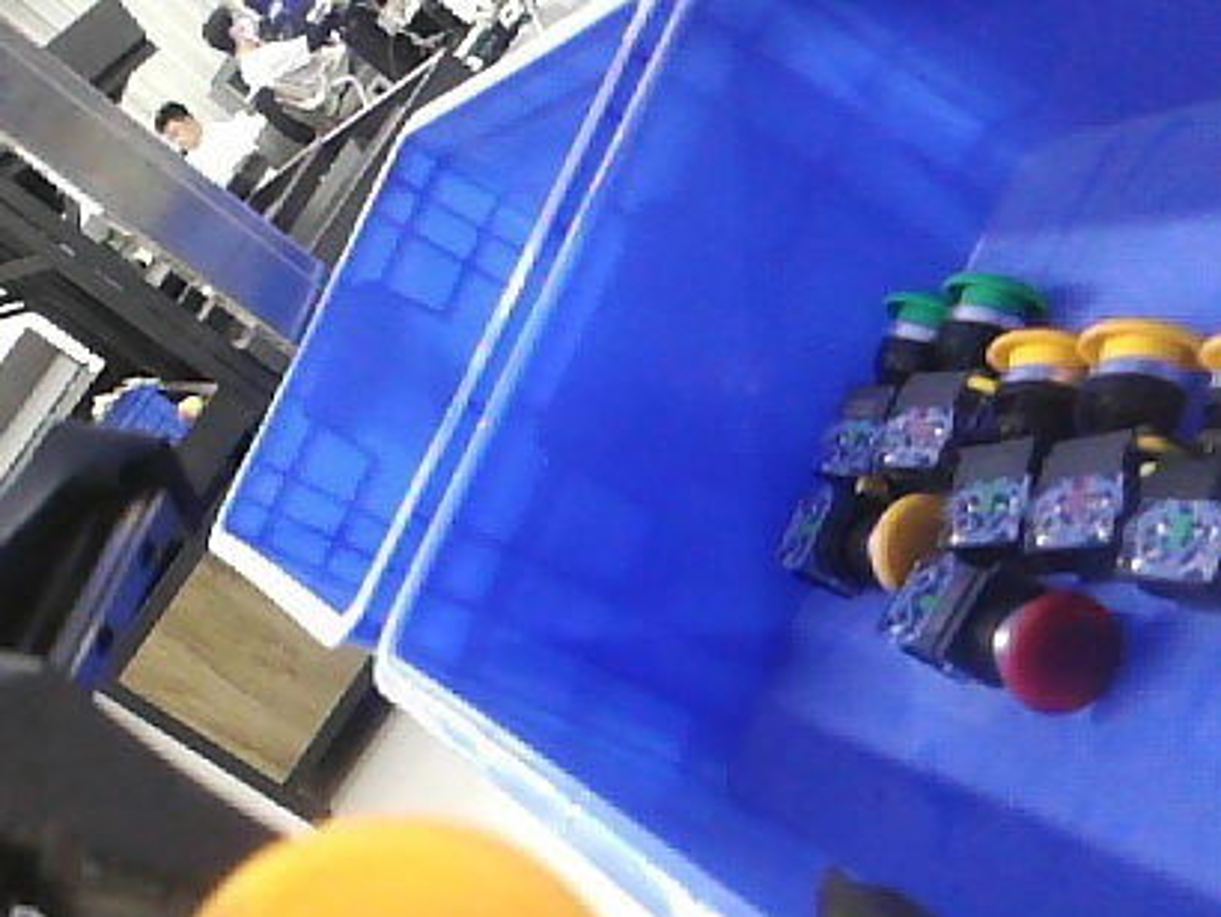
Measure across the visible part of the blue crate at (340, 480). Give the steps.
Physical size ≈ 31.3 cm
Edge pixels: (285, 605), (551, 40)
Size in pixels = sqrt((551 - 285)^2 + (605 - 40)^2) = 624 px
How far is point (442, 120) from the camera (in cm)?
92.5
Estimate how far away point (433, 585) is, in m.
0.572
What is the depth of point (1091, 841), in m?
0.437
